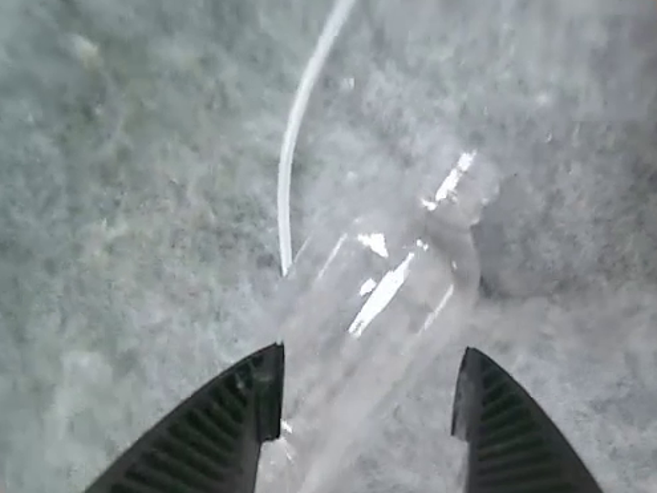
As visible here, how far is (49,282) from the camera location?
0.565 ft

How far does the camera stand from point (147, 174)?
0.162 metres

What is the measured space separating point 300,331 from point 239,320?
0.018m

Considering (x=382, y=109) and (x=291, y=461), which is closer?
(x=382, y=109)

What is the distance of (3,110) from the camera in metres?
0.158

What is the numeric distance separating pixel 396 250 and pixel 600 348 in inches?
2.61

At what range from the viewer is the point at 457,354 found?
17.3 cm

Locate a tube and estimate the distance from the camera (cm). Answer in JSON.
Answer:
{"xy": [299, 108], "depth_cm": 15.5}

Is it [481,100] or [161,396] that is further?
[161,396]

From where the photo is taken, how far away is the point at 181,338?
17.7 cm

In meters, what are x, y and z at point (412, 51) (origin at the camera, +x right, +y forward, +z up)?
(0.021, 0.149, 0.048)

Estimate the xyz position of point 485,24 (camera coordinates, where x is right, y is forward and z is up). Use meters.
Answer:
(0.038, 0.146, 0.054)

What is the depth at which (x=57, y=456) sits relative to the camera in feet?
0.633

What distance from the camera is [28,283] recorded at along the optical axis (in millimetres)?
172

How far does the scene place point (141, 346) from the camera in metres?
0.178

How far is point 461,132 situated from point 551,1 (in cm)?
3.6
